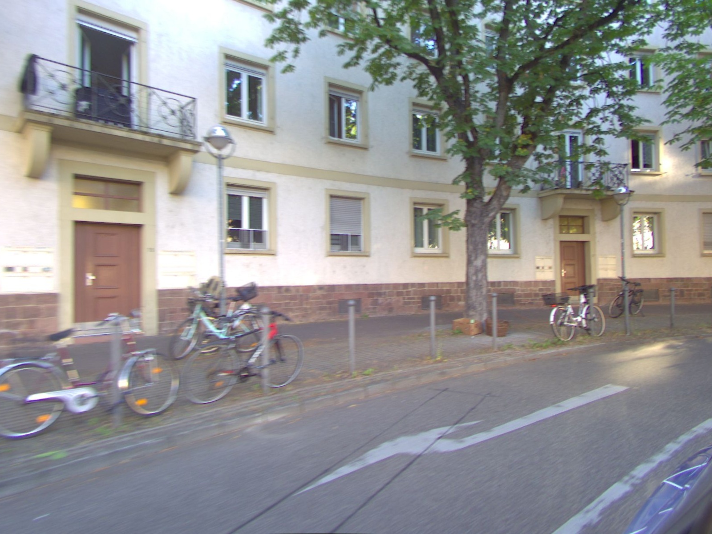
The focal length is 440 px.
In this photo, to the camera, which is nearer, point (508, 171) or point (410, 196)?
point (508, 171)

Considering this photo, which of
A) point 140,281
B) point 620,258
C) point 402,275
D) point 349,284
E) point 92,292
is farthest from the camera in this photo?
point 620,258

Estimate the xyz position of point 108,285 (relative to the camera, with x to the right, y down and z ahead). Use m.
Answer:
(-5.10, 0.37, 8.76)

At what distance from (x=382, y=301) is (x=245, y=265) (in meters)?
4.32

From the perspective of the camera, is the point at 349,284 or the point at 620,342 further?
the point at 349,284

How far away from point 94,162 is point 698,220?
20.5m

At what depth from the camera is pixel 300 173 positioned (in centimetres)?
1158

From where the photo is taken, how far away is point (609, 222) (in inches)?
666

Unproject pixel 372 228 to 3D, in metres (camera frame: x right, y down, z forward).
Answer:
(0.46, -1.09, 12.97)

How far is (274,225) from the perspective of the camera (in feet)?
36.5

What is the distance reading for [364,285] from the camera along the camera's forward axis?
500 inches

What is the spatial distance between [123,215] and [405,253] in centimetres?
792

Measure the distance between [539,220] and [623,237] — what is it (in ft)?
12.0

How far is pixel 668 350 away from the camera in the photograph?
8478mm

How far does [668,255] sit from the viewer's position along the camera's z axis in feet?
57.5

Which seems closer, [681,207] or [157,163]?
[157,163]

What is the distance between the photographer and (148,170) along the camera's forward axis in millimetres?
9123

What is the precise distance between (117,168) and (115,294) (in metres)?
2.51

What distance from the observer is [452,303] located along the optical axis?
1436 cm

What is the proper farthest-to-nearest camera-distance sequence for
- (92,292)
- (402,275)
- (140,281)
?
(402,275) > (140,281) > (92,292)

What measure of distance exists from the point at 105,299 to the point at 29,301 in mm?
1408

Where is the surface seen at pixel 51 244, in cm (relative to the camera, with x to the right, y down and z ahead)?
(-570, -40, 786)

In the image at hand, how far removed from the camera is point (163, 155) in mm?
9325
